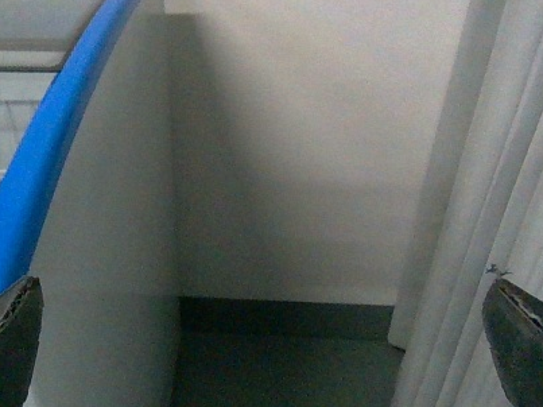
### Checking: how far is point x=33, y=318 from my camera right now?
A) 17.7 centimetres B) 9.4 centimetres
B) 9.4 centimetres

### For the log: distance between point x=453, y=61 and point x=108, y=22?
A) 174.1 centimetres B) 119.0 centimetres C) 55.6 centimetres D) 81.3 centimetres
C) 55.6 centimetres

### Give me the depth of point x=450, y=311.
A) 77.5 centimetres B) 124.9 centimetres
A) 77.5 centimetres

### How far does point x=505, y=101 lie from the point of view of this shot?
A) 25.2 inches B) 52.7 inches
A) 25.2 inches

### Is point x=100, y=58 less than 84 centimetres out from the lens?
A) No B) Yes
B) Yes

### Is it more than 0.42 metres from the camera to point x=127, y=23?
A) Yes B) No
A) Yes

